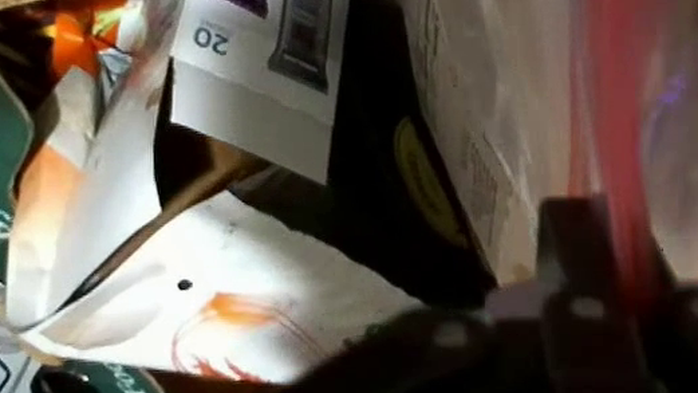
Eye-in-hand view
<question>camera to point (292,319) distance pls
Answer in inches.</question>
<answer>20.4 inches</answer>
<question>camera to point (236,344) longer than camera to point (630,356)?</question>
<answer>Yes</answer>
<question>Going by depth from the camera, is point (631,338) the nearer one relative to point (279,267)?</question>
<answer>Yes</answer>
